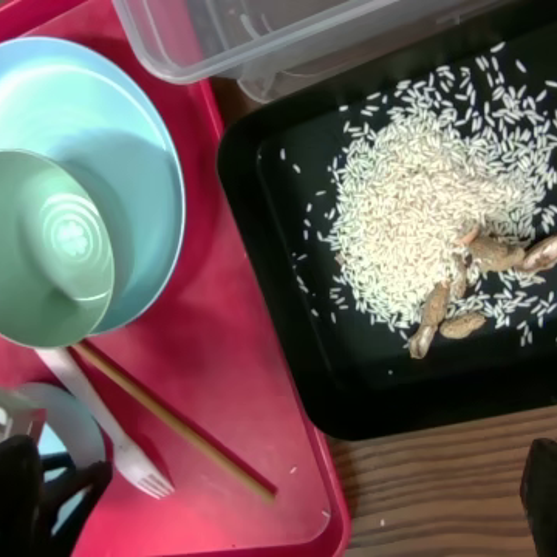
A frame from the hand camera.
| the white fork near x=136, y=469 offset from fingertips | 11 centimetres to the left; 21 centimetres down; 21 centimetres forward |
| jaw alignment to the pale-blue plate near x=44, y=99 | 15 centimetres to the left; 4 centimetres up |
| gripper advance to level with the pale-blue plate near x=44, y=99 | 26 centimetres |
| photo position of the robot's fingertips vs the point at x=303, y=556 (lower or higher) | higher |
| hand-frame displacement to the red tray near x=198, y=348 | 6 centimetres to the left; 11 centimetres down; 21 centimetres forward |
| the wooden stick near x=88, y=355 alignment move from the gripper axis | 14 centimetres to the left; 13 centimetres down |
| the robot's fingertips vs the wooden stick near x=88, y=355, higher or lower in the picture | lower |
